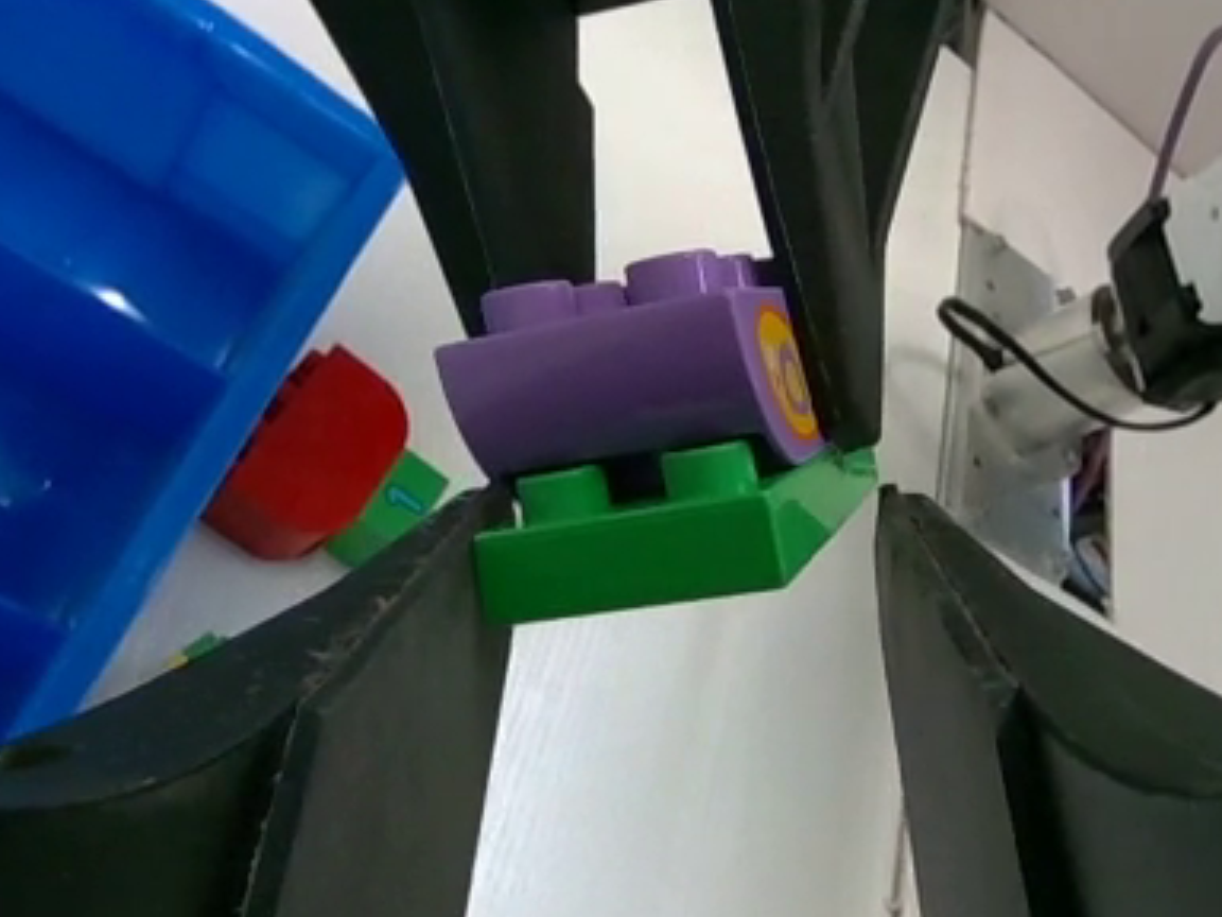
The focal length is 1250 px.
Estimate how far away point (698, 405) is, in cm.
12.3
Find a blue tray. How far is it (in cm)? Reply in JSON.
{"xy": [39, 218], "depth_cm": 39.4}
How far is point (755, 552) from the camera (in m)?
0.119
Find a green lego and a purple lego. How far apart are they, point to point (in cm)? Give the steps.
Green lego: at (730, 530), depth ≈ 12.0 cm
Purple lego: at (660, 361), depth ≈ 12.2 cm
Difference in the image plane ≈ 1.8 cm
Depth difference = 12.2 - 12.0 = 0.2 cm
Total distance = √(difference in the image plane² + depth difference²) = √(1.8² + 0.2²) = 1.8 cm
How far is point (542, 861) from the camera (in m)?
0.416
